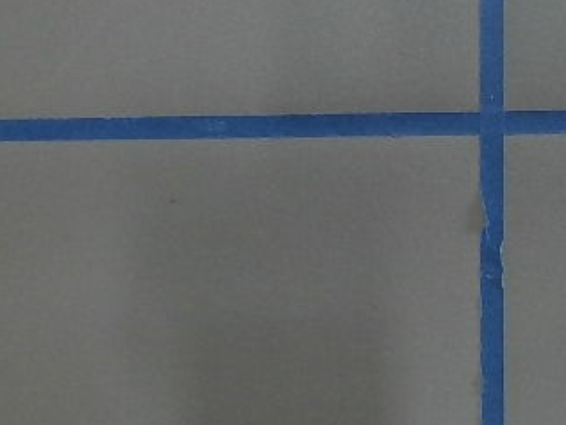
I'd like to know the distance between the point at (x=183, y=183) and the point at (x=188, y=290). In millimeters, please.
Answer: The vector from the point at (x=183, y=183) to the point at (x=188, y=290) has a length of 47 millimeters.
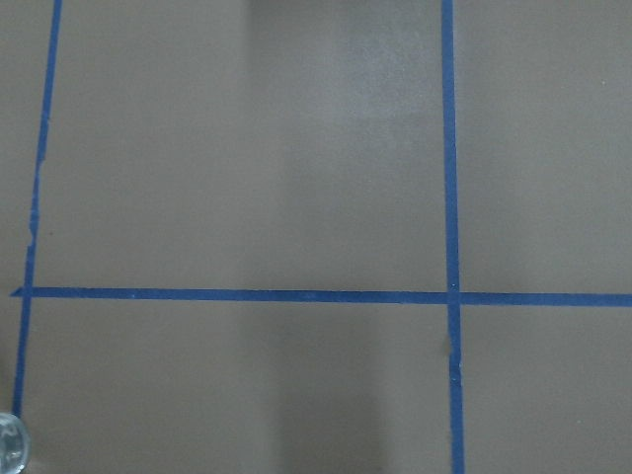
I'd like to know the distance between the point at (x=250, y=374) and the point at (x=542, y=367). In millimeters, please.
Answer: The vector from the point at (x=250, y=374) to the point at (x=542, y=367) has a length of 242 millimeters.
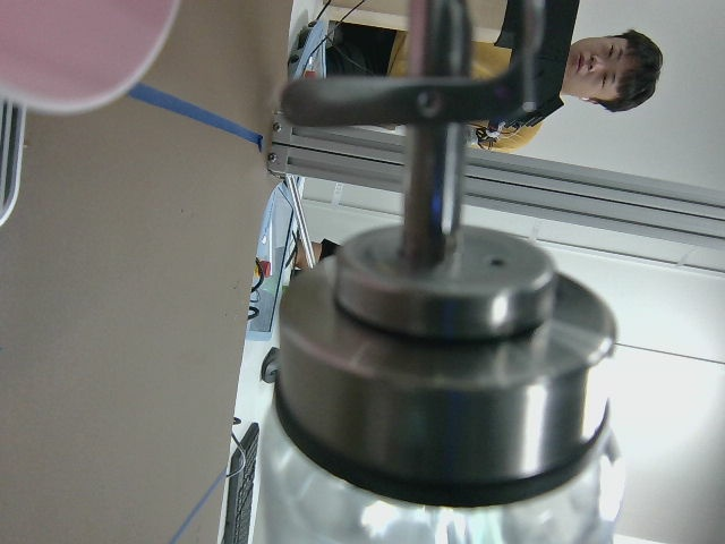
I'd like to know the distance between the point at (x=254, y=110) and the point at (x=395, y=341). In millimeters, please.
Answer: The vector from the point at (x=254, y=110) to the point at (x=395, y=341) has a length of 411 millimeters.
